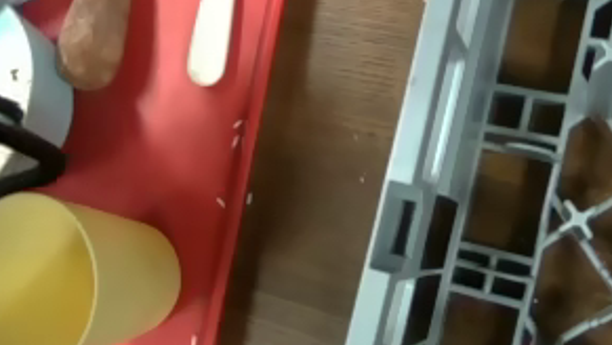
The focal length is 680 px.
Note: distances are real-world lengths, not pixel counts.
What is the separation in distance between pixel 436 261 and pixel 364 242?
43mm

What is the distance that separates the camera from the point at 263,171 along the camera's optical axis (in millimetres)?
349

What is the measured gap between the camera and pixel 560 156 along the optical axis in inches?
11.10

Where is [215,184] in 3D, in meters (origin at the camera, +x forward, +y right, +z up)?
(0.355, -0.045, -0.006)

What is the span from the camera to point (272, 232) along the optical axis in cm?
34.4

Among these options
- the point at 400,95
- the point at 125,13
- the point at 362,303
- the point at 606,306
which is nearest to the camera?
the point at 362,303

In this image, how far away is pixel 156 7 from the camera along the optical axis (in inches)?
14.91

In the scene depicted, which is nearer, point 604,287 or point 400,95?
point 604,287

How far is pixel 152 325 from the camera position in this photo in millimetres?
339

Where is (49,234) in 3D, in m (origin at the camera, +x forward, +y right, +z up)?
(0.313, -0.114, -0.028)

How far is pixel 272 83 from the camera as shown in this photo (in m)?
0.35

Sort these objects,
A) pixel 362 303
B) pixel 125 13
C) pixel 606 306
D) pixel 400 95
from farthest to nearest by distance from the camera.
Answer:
pixel 125 13, pixel 400 95, pixel 606 306, pixel 362 303

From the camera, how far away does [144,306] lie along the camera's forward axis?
0.32 m

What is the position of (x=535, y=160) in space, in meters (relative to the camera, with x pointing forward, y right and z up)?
(0.298, 0.102, 0.005)

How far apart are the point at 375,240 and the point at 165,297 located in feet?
0.50

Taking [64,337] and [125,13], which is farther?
[125,13]

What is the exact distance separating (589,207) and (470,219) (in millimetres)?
52

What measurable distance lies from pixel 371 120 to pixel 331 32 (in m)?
0.05

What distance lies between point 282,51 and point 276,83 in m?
0.02

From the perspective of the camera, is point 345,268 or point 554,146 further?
point 345,268

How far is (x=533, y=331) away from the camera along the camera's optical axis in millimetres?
282

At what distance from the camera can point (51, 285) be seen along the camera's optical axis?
0.33 m

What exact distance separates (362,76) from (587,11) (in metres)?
0.11
